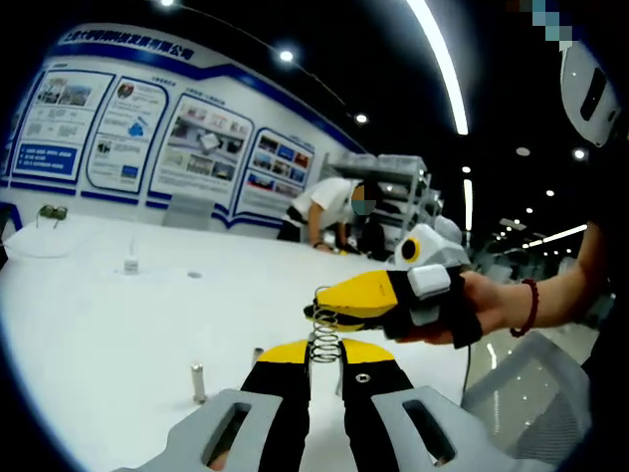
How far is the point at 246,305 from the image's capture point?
414mm

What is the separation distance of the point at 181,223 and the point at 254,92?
1.697 meters

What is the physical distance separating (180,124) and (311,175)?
195.1 cm

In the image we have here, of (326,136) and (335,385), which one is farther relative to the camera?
(326,136)

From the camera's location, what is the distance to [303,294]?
0.567m

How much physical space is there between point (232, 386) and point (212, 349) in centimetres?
7.5

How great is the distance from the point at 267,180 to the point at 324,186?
1.140 meters

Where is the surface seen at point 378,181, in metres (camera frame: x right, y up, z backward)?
(0.969, 0.828, -3.029)

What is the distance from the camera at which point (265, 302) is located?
454mm

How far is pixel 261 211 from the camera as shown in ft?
8.516

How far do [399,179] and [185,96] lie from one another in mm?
2773

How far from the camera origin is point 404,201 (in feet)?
12.736

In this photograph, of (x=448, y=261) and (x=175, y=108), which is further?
(x=175, y=108)

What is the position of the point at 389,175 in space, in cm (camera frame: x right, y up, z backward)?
(100.2, 81.3, -262.7)

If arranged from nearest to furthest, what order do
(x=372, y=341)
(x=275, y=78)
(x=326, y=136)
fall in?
(x=372, y=341), (x=275, y=78), (x=326, y=136)

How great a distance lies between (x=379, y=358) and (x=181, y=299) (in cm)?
39.7

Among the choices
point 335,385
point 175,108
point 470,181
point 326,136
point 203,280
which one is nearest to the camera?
point 335,385

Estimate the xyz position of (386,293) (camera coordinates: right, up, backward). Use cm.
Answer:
(4.5, -3.6, -12.4)

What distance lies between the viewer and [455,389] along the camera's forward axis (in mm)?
226

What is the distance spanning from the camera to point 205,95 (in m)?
1.617

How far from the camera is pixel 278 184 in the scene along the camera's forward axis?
266.4 cm

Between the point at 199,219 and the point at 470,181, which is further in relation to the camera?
the point at 470,181

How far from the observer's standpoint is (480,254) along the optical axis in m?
3.854
